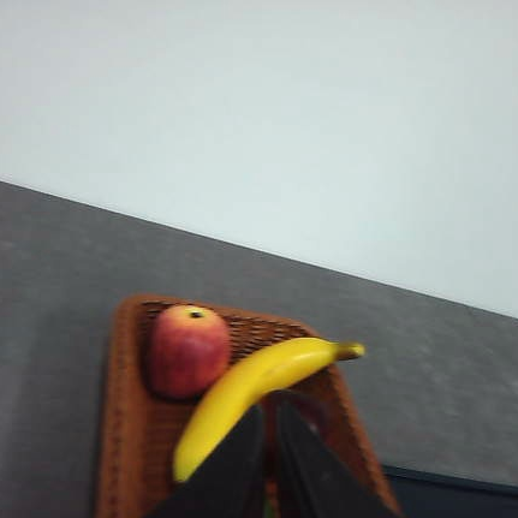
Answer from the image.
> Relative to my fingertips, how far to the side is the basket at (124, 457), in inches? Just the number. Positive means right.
-3.5
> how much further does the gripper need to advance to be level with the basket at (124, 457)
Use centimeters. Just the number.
16.9
